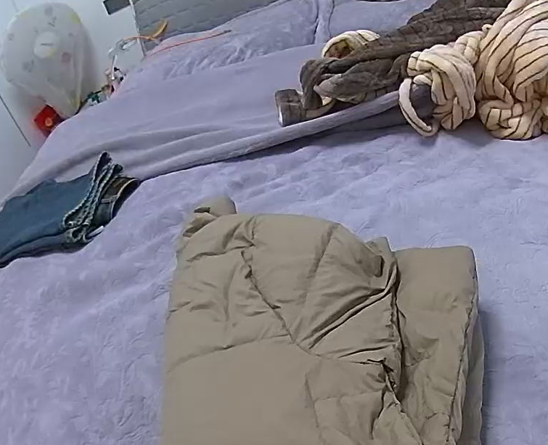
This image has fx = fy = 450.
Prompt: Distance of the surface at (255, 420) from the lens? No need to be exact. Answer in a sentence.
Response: The z-distance from the camera to the surface at (255, 420) is 31 cm.

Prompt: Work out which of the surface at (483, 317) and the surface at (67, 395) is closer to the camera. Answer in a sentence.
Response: The nearer to the camera, of the surface at (483, 317) and the surface at (67, 395), is the surface at (483, 317).

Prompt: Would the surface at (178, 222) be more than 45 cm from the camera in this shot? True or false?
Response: True.

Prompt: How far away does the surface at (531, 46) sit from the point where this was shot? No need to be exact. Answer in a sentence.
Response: In camera coordinates, the surface at (531, 46) has a depth of 58 cm.

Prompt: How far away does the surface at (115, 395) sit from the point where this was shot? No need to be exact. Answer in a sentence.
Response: Along the camera's viewing axis, the surface at (115, 395) is 51 cm out.

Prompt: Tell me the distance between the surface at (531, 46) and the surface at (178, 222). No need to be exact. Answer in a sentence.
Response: The distance of the surface at (531, 46) from the surface at (178, 222) is about 63 cm.

